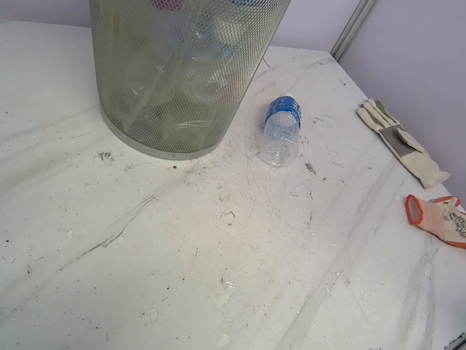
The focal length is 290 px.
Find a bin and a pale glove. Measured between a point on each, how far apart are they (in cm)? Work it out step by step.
Bin: pixel (181, 41), depth: about 30.7 cm
Pale glove: pixel (409, 151), depth: about 67.9 cm
Gap in the image plane: about 48.8 cm
Depth gap = 67.9 - 30.7 = 37.2 cm
Total distance = sqrt(gap in the image plane^2 + depth gap^2) = sqrt(48.8^2 + 37.2^2) = 61.4 cm
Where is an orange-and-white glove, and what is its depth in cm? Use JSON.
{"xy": [440, 215], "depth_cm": 56.2}
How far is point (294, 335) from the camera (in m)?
0.35
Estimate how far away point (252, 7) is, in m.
0.28
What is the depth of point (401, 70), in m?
0.76
